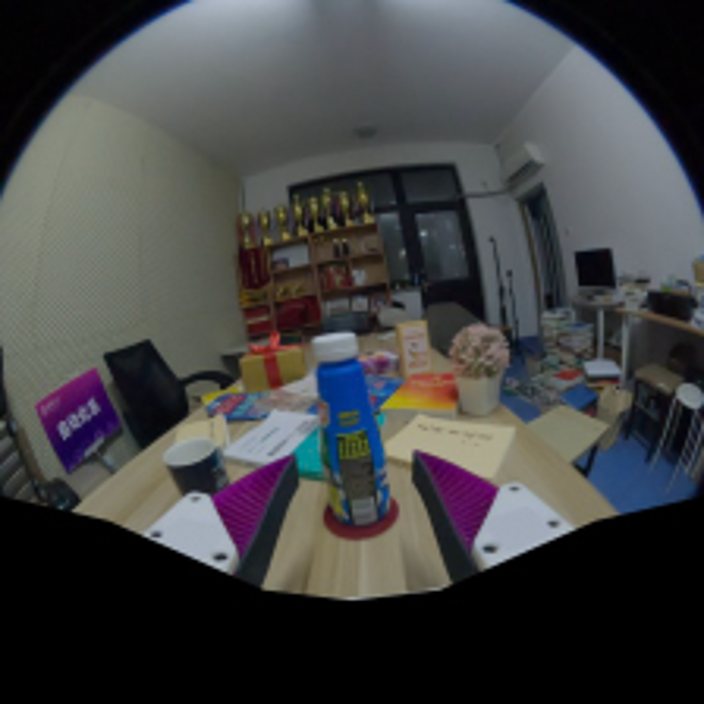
The black cup is not as close as the blue plastic bottle at [350, 441] to which side edge of the photo, right or left? Answer in JSON.
Answer: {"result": "right"}
Bucketing x into two bins where bin 0 is the right half, which does the black cup fall in, column 0 or column 1? Answer in JSON.
Answer: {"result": "column 1"}
With y measured downward from the top of the image, whose center has the lower y number, the white cap at [337, 347] or the black cup? Answer in JSON.
Answer: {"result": "the white cap"}
